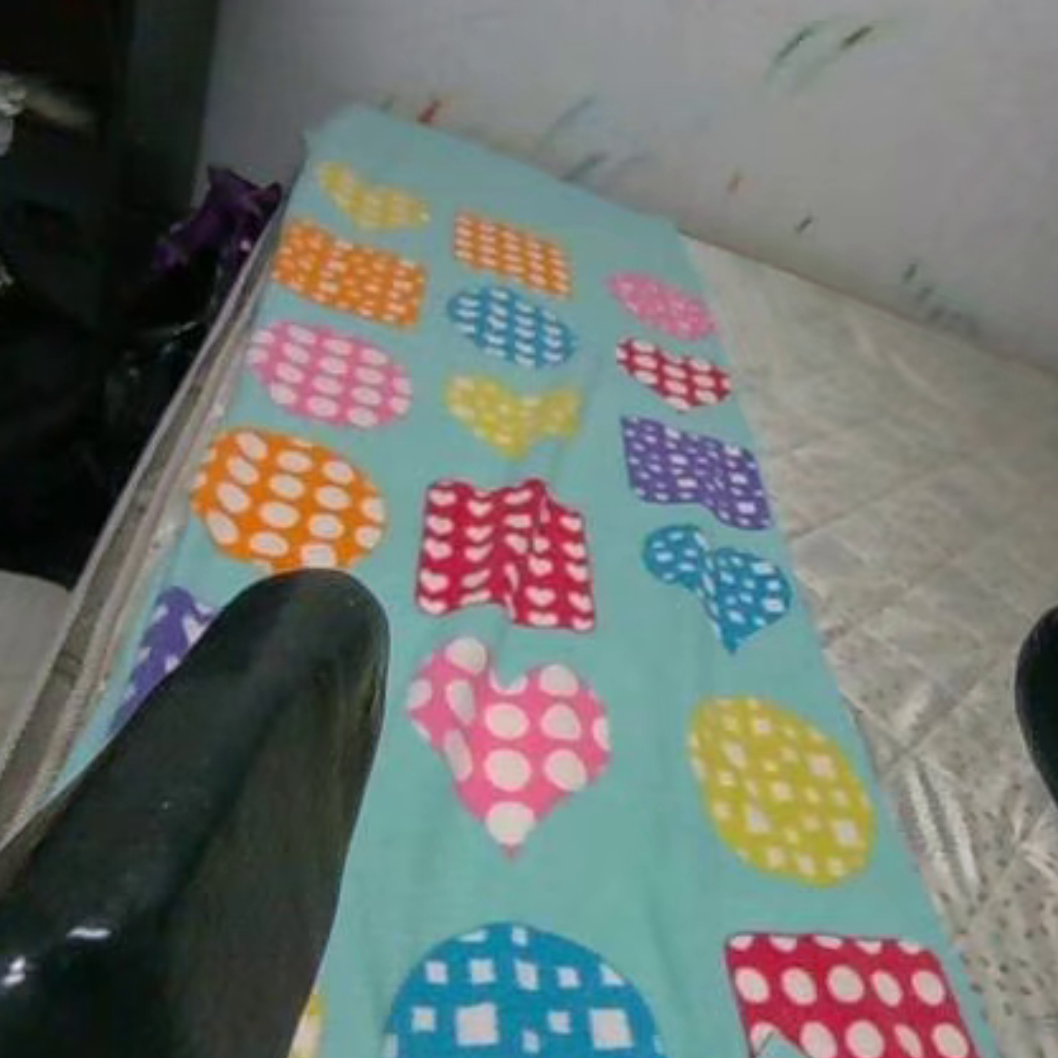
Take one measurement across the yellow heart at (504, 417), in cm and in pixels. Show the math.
True size: about 10.8 cm
Edge pixels: (452, 411), (578, 427)
Size in pixels = sqrt((578 - 452)^2 + (427 - 411)^2) = 127 px
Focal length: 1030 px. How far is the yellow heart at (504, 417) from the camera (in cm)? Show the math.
Distance = focal length * true size / size in pixels = 1030 * 10.8 / 127 = 87.6 cm
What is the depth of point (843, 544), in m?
0.913
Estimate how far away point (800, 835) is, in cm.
60.5
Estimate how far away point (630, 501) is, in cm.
81.9
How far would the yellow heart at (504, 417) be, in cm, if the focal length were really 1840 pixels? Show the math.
Distance = focal length * true size / size in pixels = 1840 * 10.8 / 127 = 156.5 cm
